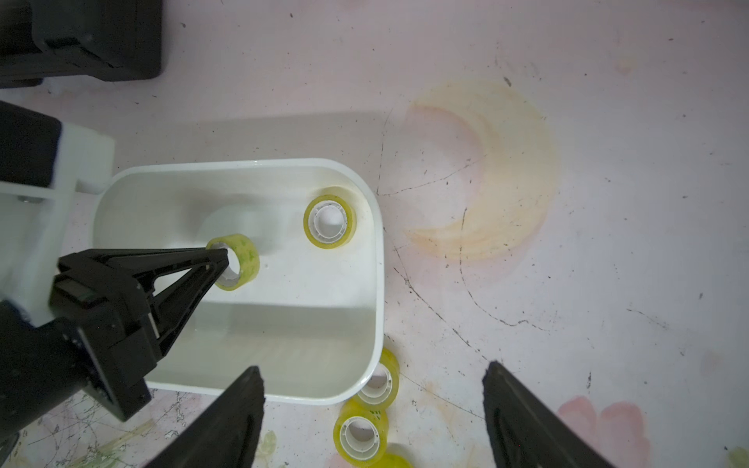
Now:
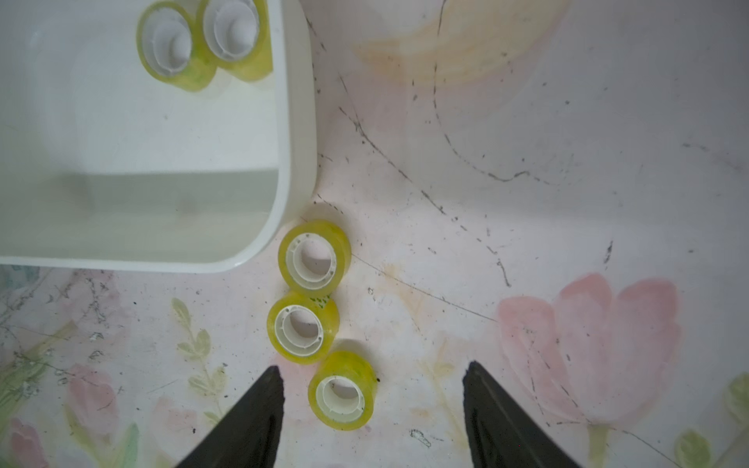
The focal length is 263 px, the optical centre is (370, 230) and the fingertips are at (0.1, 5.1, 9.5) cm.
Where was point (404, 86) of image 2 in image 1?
[439, 258]
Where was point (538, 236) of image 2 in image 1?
[538, 366]
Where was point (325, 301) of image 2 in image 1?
[380, 412]
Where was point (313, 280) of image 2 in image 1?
[373, 396]
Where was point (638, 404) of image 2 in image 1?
out of view
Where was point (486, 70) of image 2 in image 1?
[494, 253]
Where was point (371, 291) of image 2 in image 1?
[414, 403]
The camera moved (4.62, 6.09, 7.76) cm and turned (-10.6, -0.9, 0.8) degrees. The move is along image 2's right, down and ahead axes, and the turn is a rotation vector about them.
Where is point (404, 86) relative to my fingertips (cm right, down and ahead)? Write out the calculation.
Same point in image 1: (439, 258)
Lens distortion: small, but non-square pixels can throw off triangulation
Depth ≈ 16.0 cm
Right of the camera ≈ 2.1 cm
Down from the camera ≈ -8.2 cm
Offset = (right, down, depth) - fingertips = (2.1, -8.2, 16.0) - (0.1, 5.1, 9.5) = (2.0, -13.3, 6.5) cm
Is that point where the fingertips would close? no
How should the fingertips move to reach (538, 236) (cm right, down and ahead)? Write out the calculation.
Same point in image 1: (538, 366)
Lens distortion: small, but non-square pixels can throw off triangulation
Depth ≈ 16.2 cm
Right of the camera = (x - centre x) · depth / focal length = (538 - 370) · 16.2 / 263 = 10.3 cm
Down from the camera = (y - centre y) · depth / focal length = (236 - 230) · 16.2 / 263 = 0.4 cm
Offset = (right, down, depth) - fingertips = (10.3, 0.4, 16.2) - (0.1, 5.1, 9.5) = (10.2, -4.7, 6.7) cm
Is that point where the fingertips would close? no
